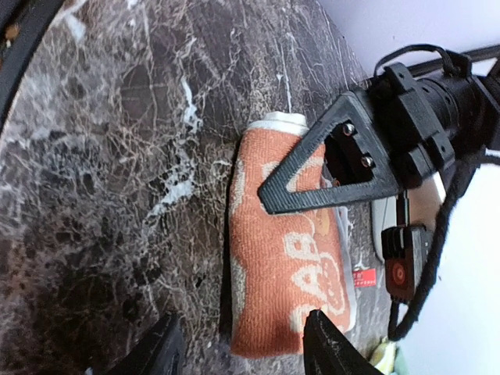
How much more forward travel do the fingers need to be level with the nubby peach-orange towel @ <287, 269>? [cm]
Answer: approximately 3.0 centimetres
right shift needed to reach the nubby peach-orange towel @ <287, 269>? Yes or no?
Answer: yes
